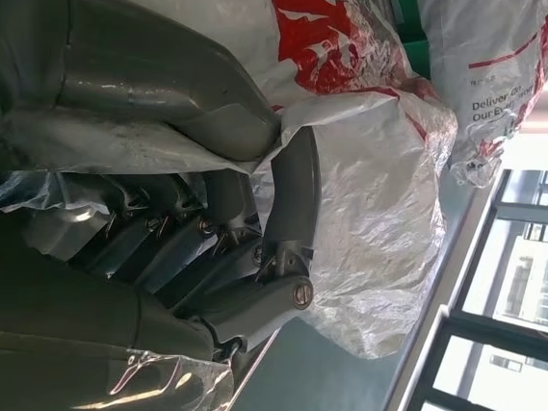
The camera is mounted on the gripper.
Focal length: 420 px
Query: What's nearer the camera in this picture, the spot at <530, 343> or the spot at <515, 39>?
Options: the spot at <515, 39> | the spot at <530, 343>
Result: the spot at <515, 39>
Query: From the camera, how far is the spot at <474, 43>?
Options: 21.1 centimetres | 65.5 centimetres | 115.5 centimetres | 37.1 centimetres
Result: 37.1 centimetres
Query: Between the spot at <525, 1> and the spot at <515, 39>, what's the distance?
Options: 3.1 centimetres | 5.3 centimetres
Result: 3.1 centimetres
